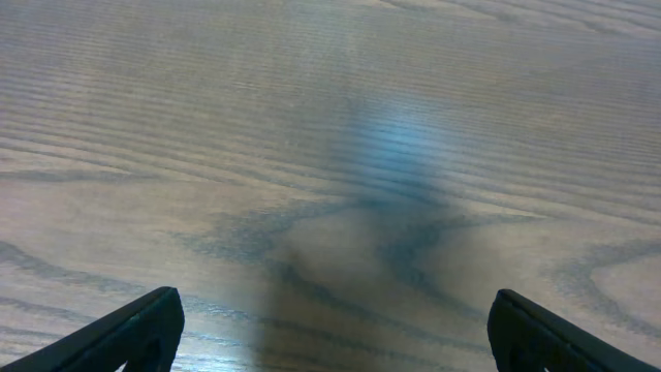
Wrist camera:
Operator: Given 130 millimetres, is the spot at pixel x=211, y=155 nearer the camera than that?
(A) No
(B) Yes
Robot: (A)
Operator: What's the distance to the spot at pixel x=283, y=99 from the camera position?
(A) 241 millimetres
(B) 669 millimetres
(C) 339 millimetres
(D) 476 millimetres
Robot: (A)
Operator: Please report the distance between the lens and the spot at pixel x=235, y=331.
(A) 360 millimetres
(B) 181 millimetres
Robot: (B)
Operator: Measure the spot at pixel x=58, y=176 to the spot at pixel x=235, y=331, straight line.
(A) 278 millimetres
(B) 150 millimetres
Robot: (B)
Operator: What distance is the spot at pixel x=93, y=164 from the camera at?
(A) 357 millimetres
(B) 214 millimetres
Robot: (B)
Operator: Taking depth into account, what's the distance between the spot at pixel x=608, y=329 and the spot at pixel x=283, y=99?
(A) 151 millimetres
(B) 247 millimetres
Robot: (B)
Operator: How far from the camera would you say the spot at pixel x=58, y=176 is?
(A) 44 millimetres
(B) 96 millimetres
(C) 455 millimetres
(D) 209 millimetres
Robot: (D)
